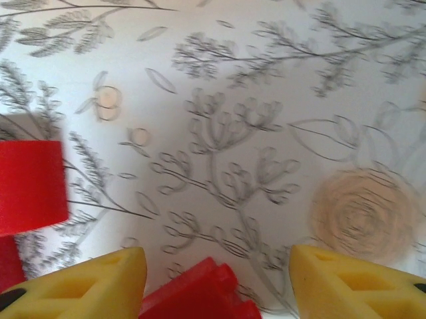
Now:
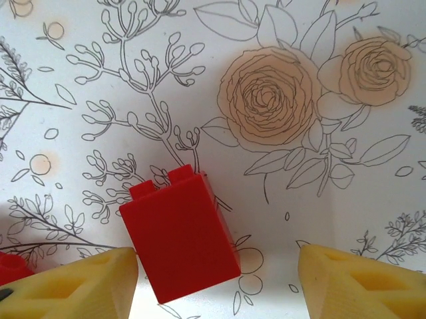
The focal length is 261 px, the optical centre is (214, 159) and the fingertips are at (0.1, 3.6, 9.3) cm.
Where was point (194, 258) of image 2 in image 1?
out of view
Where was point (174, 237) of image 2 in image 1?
out of view
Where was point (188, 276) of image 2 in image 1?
out of view
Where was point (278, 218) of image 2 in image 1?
out of view
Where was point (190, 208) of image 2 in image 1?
out of view
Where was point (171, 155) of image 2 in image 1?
[256, 273]
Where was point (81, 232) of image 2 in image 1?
out of view
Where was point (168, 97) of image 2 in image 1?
[258, 214]
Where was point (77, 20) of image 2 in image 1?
[164, 127]
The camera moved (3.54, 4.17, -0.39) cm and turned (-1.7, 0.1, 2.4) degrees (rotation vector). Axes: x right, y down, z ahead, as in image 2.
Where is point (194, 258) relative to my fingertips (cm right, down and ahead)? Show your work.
In image 1: out of view, so can't triangulate
Estimated depth ≈ 8.7 cm
Right of the camera = (x - centre x) * depth / focal length = (194 - 214) * 8.7 / 261 = -0.7 cm
Down from the camera = (y - centre y) * depth / focal length = (258 - 159) * 8.7 / 261 = 3.3 cm
Offset = (right, down, depth) - fingertips = (-0.7, 3.3, 8.7) - (0.1, 3.6, 9.3) = (-0.8, -0.3, -0.6) cm
Is that point where the fingertips would close? yes
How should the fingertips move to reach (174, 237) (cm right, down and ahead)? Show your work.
In image 1: out of view, so can't triangulate
Estimated depth ≈ 8.7 cm
Right of the camera = (x - centre x) * depth / focal length = (174 - 214) * 8.7 / 261 = -1.3 cm
Down from the camera = (y - centre y) * depth / focal length = (237 - 159) * 8.7 / 261 = 2.6 cm
Offset = (right, down, depth) - fingertips = (-1.3, 2.6, 8.7) - (0.1, 3.6, 9.3) = (-1.4, -1.0, -0.6) cm
Is that point where the fingertips would close? maybe
